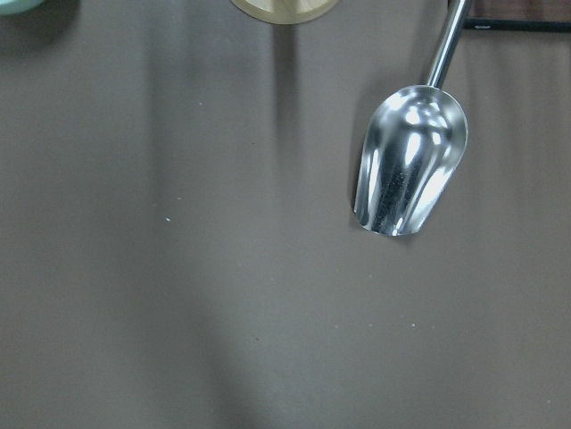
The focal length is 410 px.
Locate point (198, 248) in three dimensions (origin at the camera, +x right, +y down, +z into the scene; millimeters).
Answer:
(-87, 35, 406)

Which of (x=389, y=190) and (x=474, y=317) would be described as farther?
(x=474, y=317)

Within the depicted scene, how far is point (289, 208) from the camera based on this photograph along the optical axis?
16.38 inches

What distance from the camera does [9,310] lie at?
0.386 meters

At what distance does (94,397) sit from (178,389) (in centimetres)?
8.0

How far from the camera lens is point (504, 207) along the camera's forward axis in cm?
44.2

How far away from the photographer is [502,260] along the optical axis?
442mm

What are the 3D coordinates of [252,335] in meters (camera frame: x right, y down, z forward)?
(-0.034, 0.122, 0.413)

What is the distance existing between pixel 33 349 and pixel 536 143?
1.811 ft

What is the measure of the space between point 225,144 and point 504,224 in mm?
307

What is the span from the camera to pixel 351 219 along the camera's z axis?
423mm

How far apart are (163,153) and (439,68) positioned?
277 millimetres

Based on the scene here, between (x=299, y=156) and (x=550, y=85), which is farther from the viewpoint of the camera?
(x=550, y=85)

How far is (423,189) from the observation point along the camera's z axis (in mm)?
405

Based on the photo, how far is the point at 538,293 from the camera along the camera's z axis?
447 millimetres

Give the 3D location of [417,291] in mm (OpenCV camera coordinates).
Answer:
(137, 82, 432)

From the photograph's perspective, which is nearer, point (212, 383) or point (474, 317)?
point (212, 383)

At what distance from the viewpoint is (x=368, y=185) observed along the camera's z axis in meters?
0.401

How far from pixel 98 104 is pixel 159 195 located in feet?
0.340

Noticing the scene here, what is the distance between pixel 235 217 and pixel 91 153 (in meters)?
0.150

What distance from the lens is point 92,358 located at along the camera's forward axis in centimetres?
39.5
